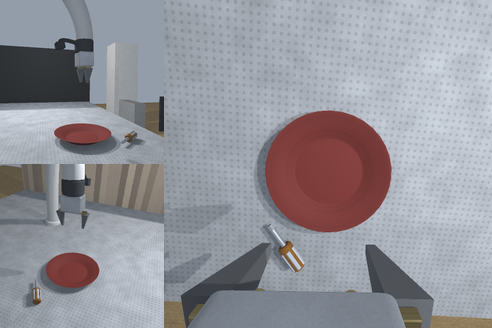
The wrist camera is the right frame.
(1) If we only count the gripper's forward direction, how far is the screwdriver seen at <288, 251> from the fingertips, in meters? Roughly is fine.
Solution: 0.18 meters forward.
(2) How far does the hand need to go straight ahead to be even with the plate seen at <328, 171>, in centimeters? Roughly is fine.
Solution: 20 centimeters ahead.
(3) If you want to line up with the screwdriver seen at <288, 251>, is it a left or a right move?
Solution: Looks like left.
